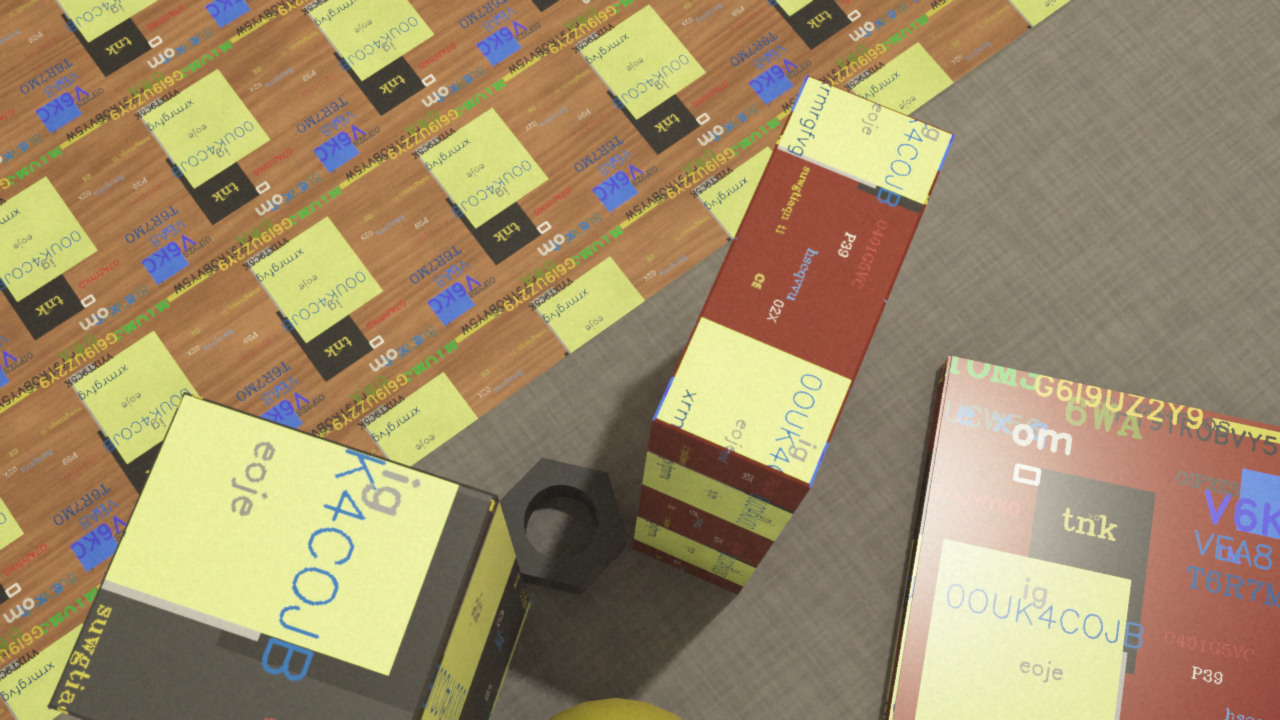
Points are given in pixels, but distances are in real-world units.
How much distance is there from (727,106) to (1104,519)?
875 mm

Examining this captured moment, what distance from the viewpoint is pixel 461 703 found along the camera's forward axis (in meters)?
0.389

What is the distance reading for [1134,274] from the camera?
21.37 inches

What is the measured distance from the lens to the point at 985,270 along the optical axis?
1.776 ft

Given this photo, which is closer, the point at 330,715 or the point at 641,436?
the point at 330,715

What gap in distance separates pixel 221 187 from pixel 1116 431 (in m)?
0.954

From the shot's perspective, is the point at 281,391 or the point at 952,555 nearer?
the point at 952,555

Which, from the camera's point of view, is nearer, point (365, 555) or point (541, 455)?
point (365, 555)

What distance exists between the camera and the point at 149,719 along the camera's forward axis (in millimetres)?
311

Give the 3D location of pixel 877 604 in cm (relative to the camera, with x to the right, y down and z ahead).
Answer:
(8.0, 8.2, 50.6)

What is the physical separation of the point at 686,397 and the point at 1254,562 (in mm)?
258

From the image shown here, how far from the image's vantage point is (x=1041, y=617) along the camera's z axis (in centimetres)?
49.4

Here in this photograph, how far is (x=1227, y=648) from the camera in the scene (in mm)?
493

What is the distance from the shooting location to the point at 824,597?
0.506m

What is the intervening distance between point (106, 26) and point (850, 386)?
115.8 centimetres

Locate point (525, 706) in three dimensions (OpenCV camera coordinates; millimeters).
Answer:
(-37, 113, 493)

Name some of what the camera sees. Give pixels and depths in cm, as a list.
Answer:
- box (784,332): 34.7 cm

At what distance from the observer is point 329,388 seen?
1.246 metres
